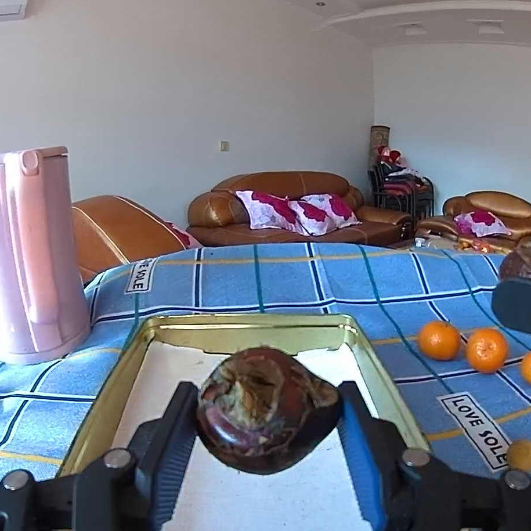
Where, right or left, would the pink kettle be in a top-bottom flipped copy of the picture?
Left.
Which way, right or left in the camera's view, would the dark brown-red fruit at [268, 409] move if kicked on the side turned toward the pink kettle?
Right.
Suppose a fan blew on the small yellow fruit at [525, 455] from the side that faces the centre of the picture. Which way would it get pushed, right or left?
Right.
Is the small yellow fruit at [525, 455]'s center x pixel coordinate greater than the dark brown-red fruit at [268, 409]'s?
Yes.
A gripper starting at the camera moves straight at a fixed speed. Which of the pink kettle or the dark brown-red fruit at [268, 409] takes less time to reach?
The dark brown-red fruit.
